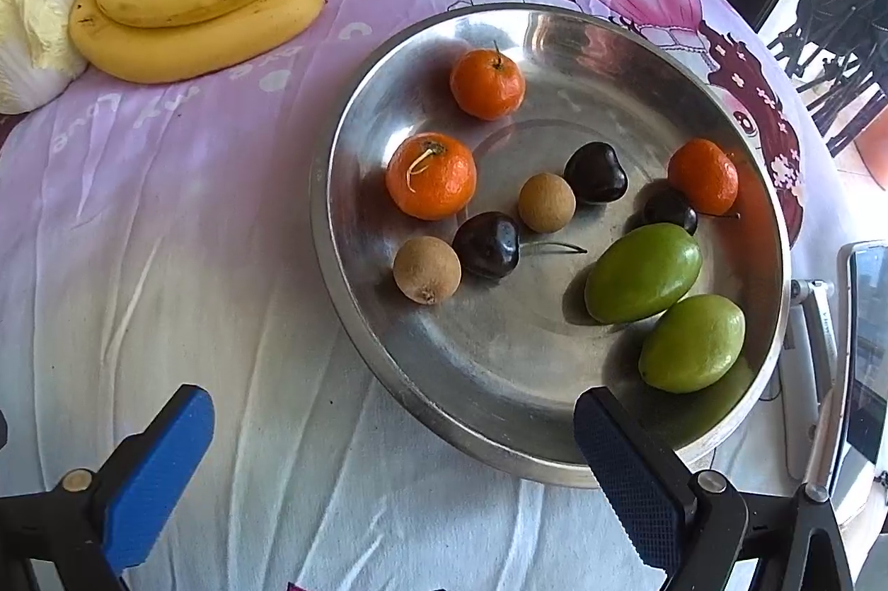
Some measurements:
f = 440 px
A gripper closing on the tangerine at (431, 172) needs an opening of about 4.0 cm.
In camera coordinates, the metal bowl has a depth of 18.6 cm.
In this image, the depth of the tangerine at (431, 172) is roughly 18.2 cm.
